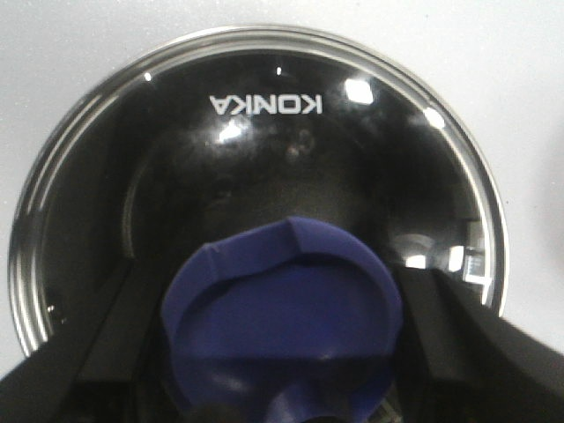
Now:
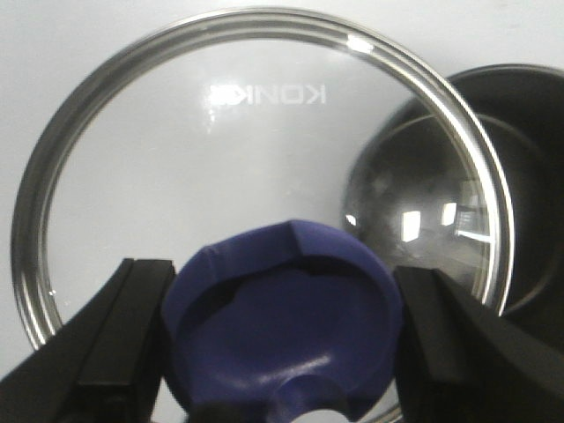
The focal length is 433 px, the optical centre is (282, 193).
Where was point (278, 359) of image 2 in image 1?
moved
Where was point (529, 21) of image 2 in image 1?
out of view
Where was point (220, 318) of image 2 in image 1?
moved
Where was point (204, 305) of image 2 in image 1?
on the gripper
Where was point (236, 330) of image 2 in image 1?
moved
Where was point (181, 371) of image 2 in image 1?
on the gripper
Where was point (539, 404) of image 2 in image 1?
on the gripper
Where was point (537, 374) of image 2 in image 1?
on the gripper
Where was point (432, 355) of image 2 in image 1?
on the gripper
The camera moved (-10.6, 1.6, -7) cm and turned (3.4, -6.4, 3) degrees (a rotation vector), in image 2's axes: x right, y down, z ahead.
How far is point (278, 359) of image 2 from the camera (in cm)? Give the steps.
In image 1: it moved, so can't triangulate
Depth: about 10.1 cm
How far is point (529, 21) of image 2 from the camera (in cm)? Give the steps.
In image 1: out of view, so can't triangulate
Depth: about 29.3 cm
